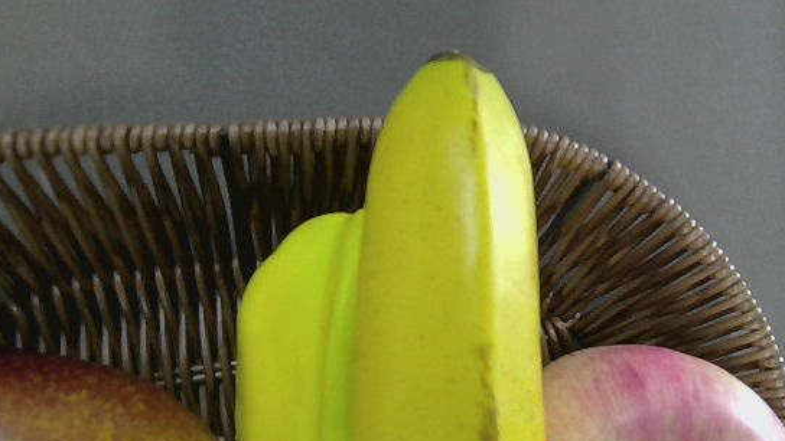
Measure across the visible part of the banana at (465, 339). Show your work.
Actual size ≈ 3.8 cm
Endpoints: (355, 346), (537, 335)
Apparent size = sqrt((537 - 355)^2 + (346 - 335)^2) = 182 px
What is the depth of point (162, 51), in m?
0.212
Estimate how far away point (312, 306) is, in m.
0.158
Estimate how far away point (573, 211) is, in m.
0.203
